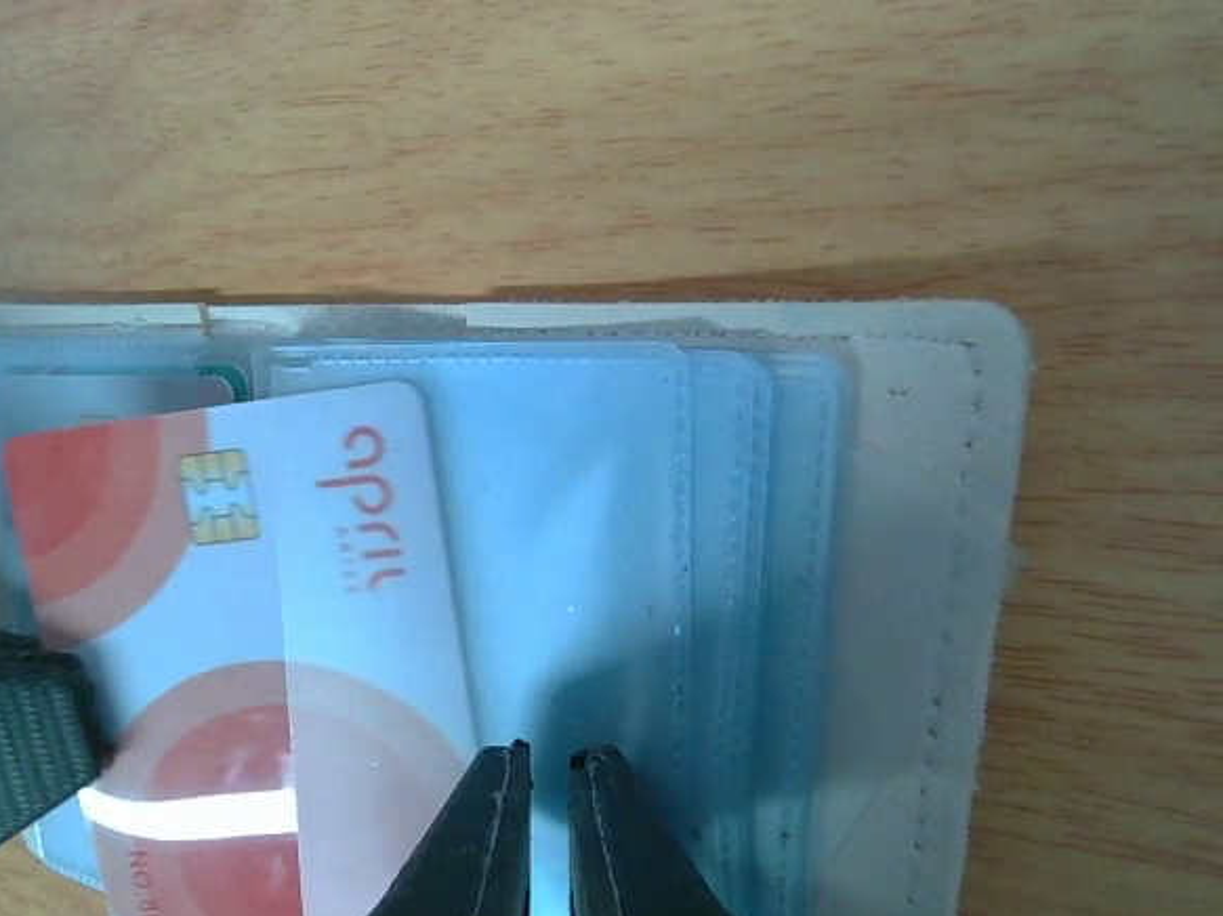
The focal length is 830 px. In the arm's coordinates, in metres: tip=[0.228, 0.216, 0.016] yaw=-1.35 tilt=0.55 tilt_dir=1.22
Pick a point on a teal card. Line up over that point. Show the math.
Teal card: pixel (238, 381)
Spot straight below the gripper: (553, 787)
Error right in the image ~ -0.049 m
Error up in the image ~ 0.047 m
Image right, in the arm's axes = (cos(yaw), sin(yaw)) = (cos(-1.35), sin(-1.35)) = (0.219, -0.976)
Image up, in the arm's axes = (-sin(yaw), cos(yaw)) = (0.976, 0.219)
Move = error right * image right + error up * image up = -0.049 * (0.219, -0.976) + 0.047 * (0.976, 0.219) = (0.035, 0.058) m
New position = tip + move = (0.228, 0.216) + (0.035, 0.058) = (0.263, 0.274) m
Distance to move = sqrt(0.035**2 + 0.058**2) = 0.068 m
Lined up to begin with (within 0.02 m)? 0.068 >= 0.02, so no
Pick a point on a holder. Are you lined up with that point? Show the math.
Holder: pixel (908, 633)
Spot straight below the gripper: (553, 787)
Error right in the image ~ 0.036 m
Error up in the image ~ 0.023 m
Image right, in the arm's axes = (cos(yaw), sin(yaw)) = (cos(-1.35), sin(-1.35)) = (0.219, -0.976)
Image up, in the arm's axes = (-sin(yaw), cos(yaw)) = (0.976, 0.219)
Move = error right * image right + error up * image up = 0.036 * (0.219, -0.976) + 0.023 * (0.976, 0.219) = (0.030, -0.030) m
New position = tip + move = (0.228, 0.216) + (0.030, -0.030) = (0.258, 0.186) m
Distance to move = sqrt(0.030**2 + (-0.030)**2) = 0.042 m
Lined up (within 0.02 m)? 0.042 >= 0.02, so no
